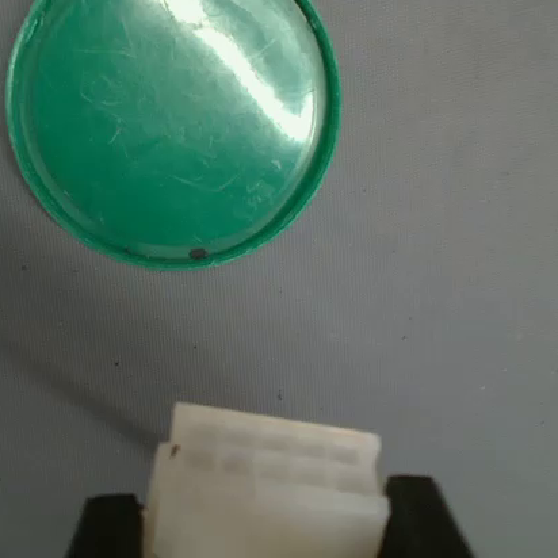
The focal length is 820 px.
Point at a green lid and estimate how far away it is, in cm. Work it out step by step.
Pixel: (172, 91)
Edge pixels: (7, 98), (339, 98)
Span in pixels = 339 − 7 = 332 px
Actual span ≈ 8.7 cm
Depth = focal length × actual span / span in pixels = 820 × 8.7 / 332 = 21.5 cm
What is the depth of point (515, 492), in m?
0.247
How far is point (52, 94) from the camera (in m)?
0.217
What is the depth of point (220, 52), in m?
0.217
